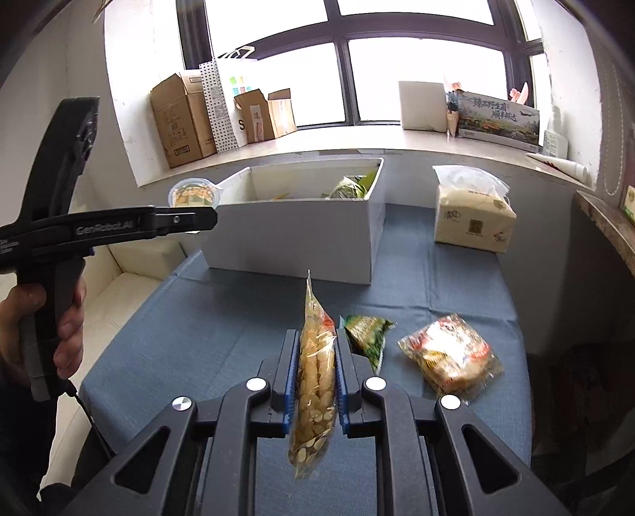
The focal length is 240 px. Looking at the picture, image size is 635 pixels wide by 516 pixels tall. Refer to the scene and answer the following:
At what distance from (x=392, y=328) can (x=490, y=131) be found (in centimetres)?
71.5

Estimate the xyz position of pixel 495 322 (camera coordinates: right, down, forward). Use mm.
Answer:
(218, 57, 229)

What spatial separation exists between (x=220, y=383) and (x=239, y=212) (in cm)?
21.6

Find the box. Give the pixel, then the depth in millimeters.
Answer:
(298, 238), 308 millimeters

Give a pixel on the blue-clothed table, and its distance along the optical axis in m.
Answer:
[199, 326], 0.305 m

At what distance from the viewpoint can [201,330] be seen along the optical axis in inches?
11.71

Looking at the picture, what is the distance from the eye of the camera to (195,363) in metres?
0.257

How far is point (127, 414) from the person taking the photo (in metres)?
0.197

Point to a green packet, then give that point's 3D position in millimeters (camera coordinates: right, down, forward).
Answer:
(367, 332), at (51, 54, 222)

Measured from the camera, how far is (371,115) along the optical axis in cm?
84.9

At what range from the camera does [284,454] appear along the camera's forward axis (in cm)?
16.9

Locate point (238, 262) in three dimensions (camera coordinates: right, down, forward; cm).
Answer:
(-12.0, -2.0, 37.8)

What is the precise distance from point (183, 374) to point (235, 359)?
0.072 metres

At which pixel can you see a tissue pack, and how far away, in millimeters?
(472, 216), 311 millimeters

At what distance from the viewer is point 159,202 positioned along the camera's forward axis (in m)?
0.759

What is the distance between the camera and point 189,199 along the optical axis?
0.182 meters

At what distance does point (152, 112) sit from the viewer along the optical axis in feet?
2.273

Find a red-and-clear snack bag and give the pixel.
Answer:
(451, 353)

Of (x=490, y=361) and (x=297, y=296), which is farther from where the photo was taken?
(x=297, y=296)

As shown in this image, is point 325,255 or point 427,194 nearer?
point 325,255

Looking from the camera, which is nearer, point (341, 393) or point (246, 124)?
point (341, 393)

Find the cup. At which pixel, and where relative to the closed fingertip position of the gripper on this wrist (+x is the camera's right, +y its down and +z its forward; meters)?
(193,193), offset (-0.102, -0.105, 0.051)

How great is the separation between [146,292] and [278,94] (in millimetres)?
1029
